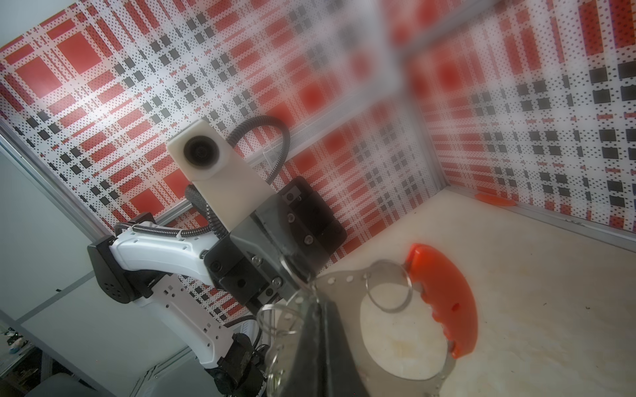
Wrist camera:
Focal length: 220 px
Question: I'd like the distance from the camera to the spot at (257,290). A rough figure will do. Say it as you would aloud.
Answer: Eighteen centimetres.

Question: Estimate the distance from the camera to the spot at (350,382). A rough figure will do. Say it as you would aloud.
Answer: Six centimetres.

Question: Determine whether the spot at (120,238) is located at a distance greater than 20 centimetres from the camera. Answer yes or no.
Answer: Yes.

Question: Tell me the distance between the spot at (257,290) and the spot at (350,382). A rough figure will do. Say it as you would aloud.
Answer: Fourteen centimetres.

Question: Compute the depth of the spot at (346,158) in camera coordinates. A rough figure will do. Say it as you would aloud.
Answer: Seventy-eight centimetres.

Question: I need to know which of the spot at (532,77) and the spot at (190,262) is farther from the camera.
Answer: The spot at (532,77).

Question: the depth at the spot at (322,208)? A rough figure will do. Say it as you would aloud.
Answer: Twenty centimetres.

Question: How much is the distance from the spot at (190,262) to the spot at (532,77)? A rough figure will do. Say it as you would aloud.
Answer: Sixty-seven centimetres.

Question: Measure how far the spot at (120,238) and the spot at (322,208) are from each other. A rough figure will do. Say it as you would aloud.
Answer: Thirty-five centimetres.

